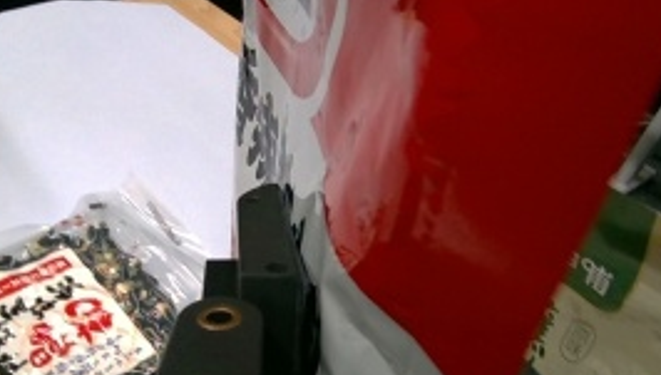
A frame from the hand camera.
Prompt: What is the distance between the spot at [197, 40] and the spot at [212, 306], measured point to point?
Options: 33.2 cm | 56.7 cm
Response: 56.7 cm

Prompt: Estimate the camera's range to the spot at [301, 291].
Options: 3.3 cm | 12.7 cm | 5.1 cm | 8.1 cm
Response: 8.1 cm

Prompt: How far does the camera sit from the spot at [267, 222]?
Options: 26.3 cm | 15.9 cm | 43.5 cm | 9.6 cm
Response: 9.6 cm

